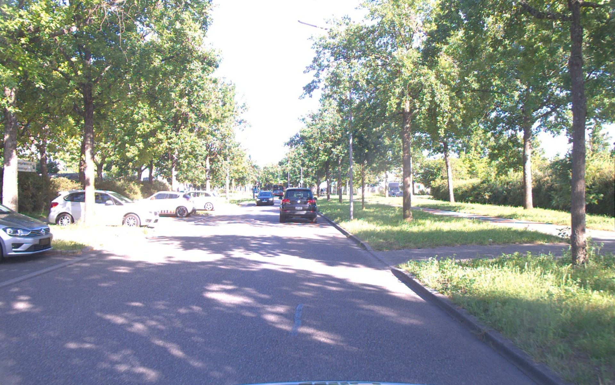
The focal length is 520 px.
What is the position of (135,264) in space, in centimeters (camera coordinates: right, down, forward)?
(-380, 153, 1109)

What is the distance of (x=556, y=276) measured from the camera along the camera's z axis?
7.12 metres

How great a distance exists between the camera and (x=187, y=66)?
2010 cm

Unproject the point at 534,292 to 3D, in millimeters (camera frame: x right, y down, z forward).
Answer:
(2785, 1226, 6478)

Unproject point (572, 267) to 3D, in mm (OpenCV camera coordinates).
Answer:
(3822, 1085, 7590)

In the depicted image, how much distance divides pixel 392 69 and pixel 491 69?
3.71m

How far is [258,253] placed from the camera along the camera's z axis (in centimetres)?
1246

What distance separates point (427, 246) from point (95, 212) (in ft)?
42.1

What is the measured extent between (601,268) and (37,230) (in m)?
11.2

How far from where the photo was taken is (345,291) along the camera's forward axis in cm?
794

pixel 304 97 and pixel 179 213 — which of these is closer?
pixel 304 97

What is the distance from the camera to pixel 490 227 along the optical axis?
15.4 m

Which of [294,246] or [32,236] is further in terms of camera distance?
[294,246]

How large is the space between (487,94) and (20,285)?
52.5ft

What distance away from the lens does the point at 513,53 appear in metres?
8.76

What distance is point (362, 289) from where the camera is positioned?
8086mm

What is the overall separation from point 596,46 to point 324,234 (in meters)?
10.8

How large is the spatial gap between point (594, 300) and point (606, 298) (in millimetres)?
182

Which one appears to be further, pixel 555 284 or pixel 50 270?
pixel 50 270

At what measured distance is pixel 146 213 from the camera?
2128cm

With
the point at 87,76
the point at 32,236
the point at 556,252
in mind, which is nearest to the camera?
the point at 556,252

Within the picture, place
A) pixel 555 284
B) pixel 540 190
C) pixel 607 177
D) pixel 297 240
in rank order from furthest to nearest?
pixel 540 190 > pixel 607 177 > pixel 297 240 > pixel 555 284

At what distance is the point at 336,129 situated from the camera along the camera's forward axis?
4357 cm
